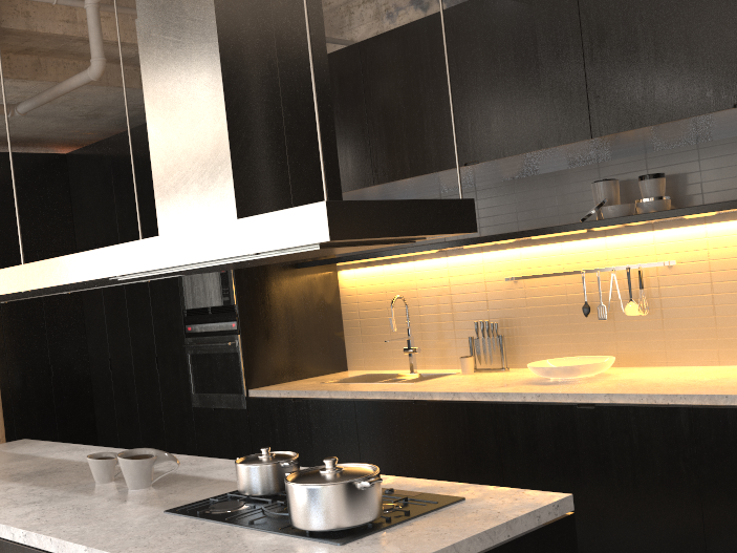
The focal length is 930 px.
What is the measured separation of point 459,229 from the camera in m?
2.42

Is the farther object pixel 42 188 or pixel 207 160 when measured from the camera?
pixel 42 188

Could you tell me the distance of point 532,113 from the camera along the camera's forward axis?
470cm

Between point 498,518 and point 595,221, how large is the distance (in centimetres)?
305

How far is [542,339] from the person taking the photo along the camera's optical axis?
5947mm

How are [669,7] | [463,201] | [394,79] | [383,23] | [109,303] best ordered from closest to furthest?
[463,201]
[669,7]
[394,79]
[383,23]
[109,303]

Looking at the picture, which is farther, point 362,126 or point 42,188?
point 42,188

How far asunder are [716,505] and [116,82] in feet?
15.4

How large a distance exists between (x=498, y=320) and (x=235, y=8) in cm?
401

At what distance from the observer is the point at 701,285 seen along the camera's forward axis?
205 inches

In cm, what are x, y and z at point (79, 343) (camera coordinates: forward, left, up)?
(800, 252, -58)

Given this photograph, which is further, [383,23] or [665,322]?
[383,23]

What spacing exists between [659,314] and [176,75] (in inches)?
143

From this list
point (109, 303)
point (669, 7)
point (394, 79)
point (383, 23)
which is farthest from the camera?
point (109, 303)

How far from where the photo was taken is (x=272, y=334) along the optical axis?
672 cm

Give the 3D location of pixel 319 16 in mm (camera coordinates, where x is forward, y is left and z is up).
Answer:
(2712, 143, 752)

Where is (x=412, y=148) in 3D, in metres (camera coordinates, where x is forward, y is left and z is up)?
(5.27, -0.25, 0.72)

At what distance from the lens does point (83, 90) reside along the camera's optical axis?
649 centimetres

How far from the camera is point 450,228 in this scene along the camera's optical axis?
2.40 metres

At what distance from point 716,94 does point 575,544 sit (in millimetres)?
2285

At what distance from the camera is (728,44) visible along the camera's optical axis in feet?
13.1

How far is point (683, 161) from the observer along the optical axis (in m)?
5.23

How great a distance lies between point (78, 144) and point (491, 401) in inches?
203
